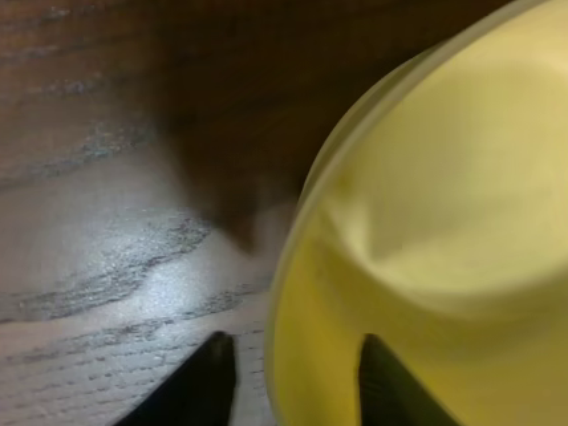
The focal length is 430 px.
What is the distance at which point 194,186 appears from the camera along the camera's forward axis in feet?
0.354

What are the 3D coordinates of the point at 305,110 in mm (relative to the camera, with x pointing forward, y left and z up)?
(103, -5, 25)

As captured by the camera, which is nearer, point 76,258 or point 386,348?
point 386,348

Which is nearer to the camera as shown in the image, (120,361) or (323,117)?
(323,117)

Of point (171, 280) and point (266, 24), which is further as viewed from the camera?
point (171, 280)

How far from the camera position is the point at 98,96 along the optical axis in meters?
0.097

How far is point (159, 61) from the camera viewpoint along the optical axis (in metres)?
0.096

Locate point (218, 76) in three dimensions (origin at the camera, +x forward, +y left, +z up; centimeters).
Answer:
(9.8, 1.5, 3.1)

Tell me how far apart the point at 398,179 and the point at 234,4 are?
0.180 ft

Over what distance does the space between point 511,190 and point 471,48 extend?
3.9cm

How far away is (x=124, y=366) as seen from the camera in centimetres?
12.8

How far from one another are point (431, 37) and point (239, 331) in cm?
9.4

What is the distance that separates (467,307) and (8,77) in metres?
0.128

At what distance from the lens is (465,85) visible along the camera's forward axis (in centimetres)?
9.6

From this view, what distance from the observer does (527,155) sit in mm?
105

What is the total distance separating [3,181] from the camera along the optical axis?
0.102 meters

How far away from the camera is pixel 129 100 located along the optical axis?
9.8cm

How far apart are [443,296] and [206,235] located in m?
0.068

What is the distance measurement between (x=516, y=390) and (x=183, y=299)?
0.318 feet

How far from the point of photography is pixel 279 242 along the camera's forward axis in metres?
0.117

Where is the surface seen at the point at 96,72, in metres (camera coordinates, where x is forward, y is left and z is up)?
(0.095, 0.041, 0.031)
